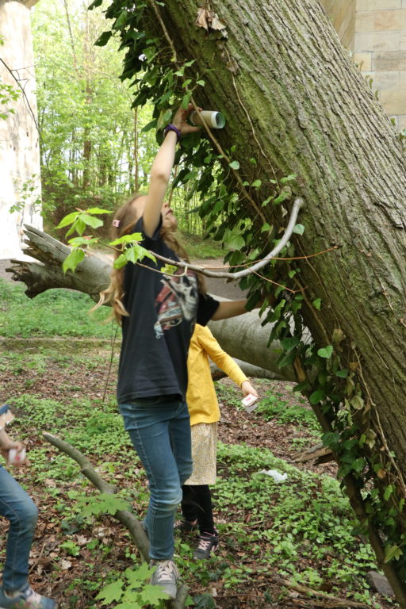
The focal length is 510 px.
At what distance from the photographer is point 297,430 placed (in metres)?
6.04

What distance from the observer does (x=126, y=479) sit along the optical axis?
13.1 ft

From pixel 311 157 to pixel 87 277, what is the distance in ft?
9.42

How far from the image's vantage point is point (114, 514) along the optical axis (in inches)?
103

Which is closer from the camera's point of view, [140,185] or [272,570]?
[272,570]

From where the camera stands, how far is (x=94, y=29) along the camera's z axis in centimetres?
1925

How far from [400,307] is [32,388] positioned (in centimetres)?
530

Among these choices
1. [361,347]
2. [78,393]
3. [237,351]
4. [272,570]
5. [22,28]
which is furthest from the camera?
[22,28]

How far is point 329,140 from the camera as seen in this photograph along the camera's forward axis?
178cm

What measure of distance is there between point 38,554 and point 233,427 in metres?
3.36

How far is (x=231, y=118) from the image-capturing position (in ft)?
6.18

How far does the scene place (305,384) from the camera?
216 cm

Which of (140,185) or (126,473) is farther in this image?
(140,185)

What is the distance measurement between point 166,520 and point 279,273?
46.7 inches

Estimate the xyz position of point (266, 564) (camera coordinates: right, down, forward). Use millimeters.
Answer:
(370, 1527, 3018)

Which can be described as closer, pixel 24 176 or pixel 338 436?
pixel 338 436

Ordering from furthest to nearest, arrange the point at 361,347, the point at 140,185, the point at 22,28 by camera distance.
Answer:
1. the point at 140,185
2. the point at 22,28
3. the point at 361,347

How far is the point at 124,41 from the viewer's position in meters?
2.22

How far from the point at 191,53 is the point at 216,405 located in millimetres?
1972

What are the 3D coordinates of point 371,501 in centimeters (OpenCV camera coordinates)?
(69, 81, 212)

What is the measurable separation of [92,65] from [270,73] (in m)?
18.9

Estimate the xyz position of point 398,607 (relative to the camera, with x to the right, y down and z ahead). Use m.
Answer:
(1.06, 1.64, 2.79)

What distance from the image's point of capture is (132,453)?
4504 millimetres
